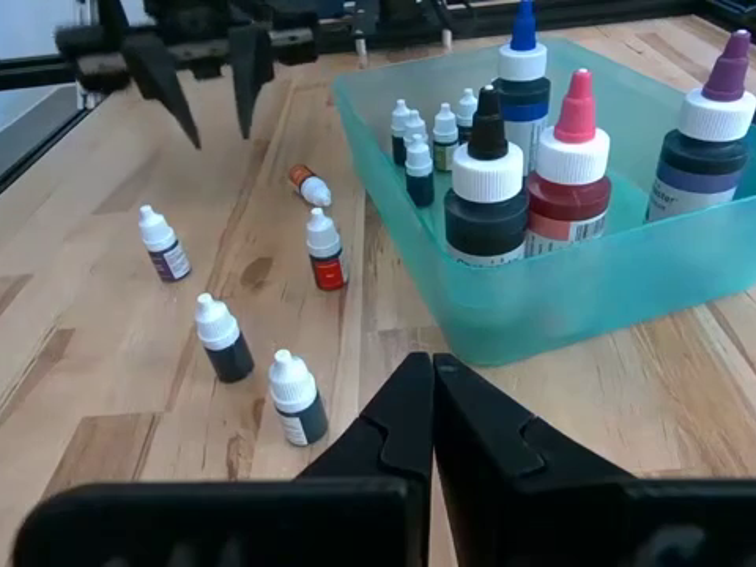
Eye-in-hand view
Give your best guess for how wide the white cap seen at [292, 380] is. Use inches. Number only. 0.6
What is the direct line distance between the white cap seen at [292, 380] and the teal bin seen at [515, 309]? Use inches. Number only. 3.7
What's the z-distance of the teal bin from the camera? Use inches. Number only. 8.3
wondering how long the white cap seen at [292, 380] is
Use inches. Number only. 1.0
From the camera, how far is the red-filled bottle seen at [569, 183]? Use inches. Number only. 7.9
